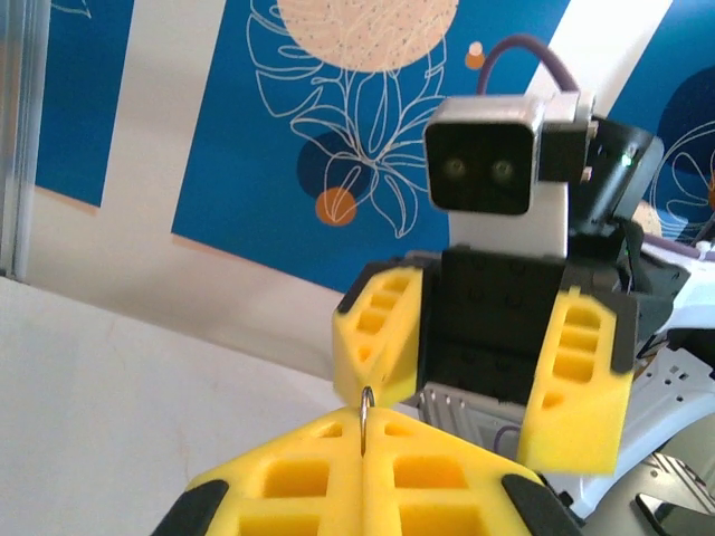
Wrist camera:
I need to know: is the surface at column 129, row 220 over 100 centimeters from the camera? Return a boolean. false
Tell me the distance between the surface at column 432, row 83 and the surface at column 313, row 166. A rough figure will do. Straight line: 20 centimeters.
So how far away from us is the surface at column 362, row 143 in this picture? A rough figure will do. It's about 63 centimeters away.
Range to the surface at column 569, row 323? A rough figure will do. It's about 15 centimeters away.
Does the surface at column 15, row 361 sit beyond the 30 centimeters mark from the camera? Return a boolean. true
Please estimate how far the surface at column 569, row 323 lies from the surface at column 129, row 220. A rough figure will do. Best guess: 69 centimeters.
Distance of the surface at column 432, row 83 from the lens? A rough figure will do. The camera is 60 centimeters from the surface at column 432, row 83.
